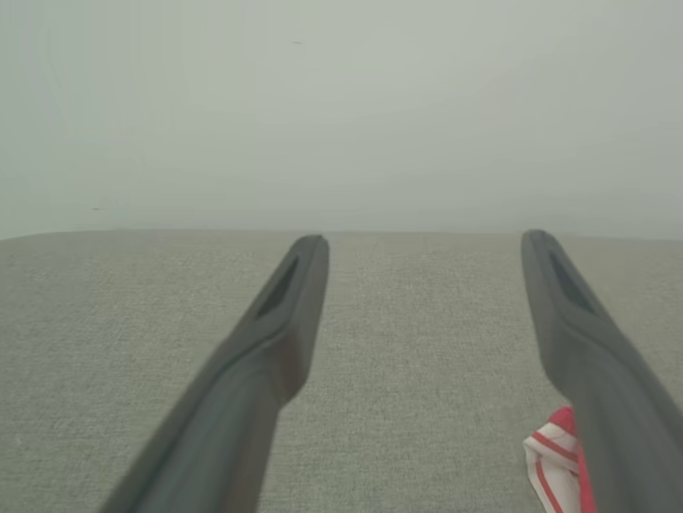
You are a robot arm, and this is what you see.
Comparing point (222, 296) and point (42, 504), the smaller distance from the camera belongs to point (42, 504).
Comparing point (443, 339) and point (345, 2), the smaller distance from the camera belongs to point (443, 339).
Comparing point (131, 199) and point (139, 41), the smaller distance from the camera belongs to point (139, 41).
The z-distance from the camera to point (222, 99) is 24.8 in.
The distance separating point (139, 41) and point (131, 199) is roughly 8.2 in.
